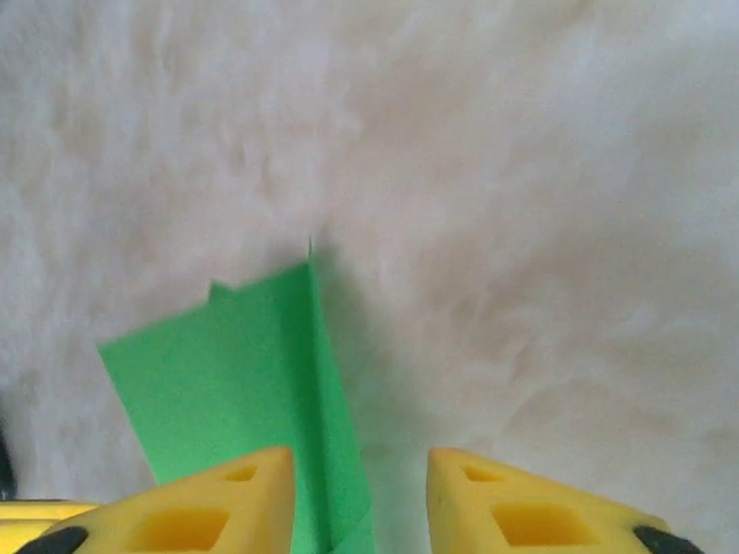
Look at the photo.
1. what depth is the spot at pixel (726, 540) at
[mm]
About 114 millimeters.
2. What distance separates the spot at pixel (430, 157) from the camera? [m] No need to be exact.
About 0.17 meters.
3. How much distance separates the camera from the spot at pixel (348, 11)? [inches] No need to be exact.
About 8 inches.
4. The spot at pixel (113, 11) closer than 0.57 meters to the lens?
Yep.
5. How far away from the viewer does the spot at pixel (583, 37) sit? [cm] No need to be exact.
About 14 centimeters.
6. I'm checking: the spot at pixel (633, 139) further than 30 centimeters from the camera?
Nope.
